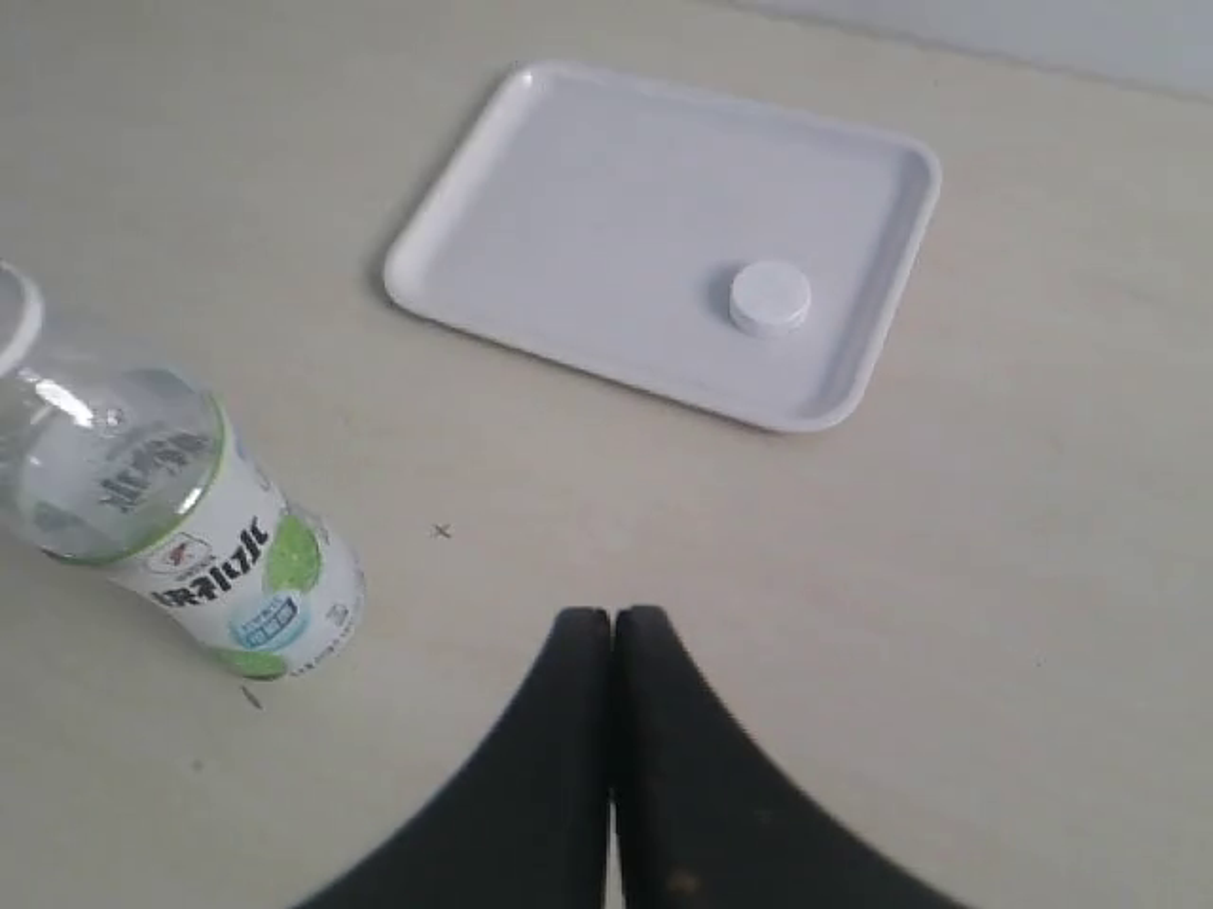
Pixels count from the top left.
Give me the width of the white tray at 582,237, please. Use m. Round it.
That'd be about 0.26 m.
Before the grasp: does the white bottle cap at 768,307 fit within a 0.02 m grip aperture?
no
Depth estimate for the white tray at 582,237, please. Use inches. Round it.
Roughly 20 in from the viewpoint.
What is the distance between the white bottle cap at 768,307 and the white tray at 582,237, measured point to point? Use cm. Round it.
Estimated: 11 cm.
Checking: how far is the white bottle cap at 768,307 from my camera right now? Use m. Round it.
It's roughly 0.46 m from the lens.
